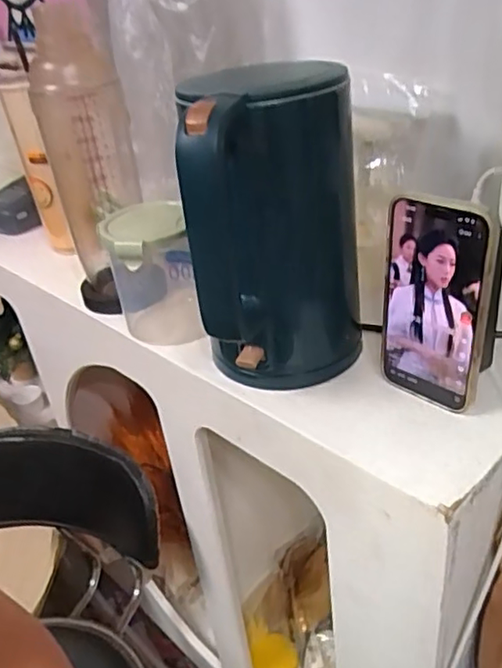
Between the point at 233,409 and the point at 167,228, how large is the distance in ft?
0.566

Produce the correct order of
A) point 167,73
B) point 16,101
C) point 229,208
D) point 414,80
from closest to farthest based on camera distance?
point 229,208 < point 414,80 < point 167,73 < point 16,101

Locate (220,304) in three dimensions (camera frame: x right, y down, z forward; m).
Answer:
(-0.022, -0.021, 0.433)

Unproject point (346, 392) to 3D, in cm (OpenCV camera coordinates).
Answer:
(8.0, 4.9, 50.6)

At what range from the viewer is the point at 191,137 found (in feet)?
1.201

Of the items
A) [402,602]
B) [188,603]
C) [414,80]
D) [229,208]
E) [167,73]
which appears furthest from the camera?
[188,603]

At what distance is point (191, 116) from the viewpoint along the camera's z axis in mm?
369

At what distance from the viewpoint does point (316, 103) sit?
405 millimetres

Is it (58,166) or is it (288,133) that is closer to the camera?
(288,133)

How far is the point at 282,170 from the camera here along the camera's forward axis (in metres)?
0.429

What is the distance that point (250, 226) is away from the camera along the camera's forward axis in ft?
1.436

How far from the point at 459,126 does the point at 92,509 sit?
684 mm

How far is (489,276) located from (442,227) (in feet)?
0.153

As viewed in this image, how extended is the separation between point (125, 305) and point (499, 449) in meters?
0.394

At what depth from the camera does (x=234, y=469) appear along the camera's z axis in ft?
2.462

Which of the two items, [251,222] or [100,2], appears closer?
[251,222]

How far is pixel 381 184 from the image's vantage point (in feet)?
1.938

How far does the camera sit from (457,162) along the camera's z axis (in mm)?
562

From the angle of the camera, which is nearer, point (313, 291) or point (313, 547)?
point (313, 291)

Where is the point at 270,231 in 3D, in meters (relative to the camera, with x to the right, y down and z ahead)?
(0.014, -0.077, 0.453)

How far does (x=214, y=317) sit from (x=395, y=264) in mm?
142

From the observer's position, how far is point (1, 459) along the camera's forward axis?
0.875 m

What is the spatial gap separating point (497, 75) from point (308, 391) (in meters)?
0.304
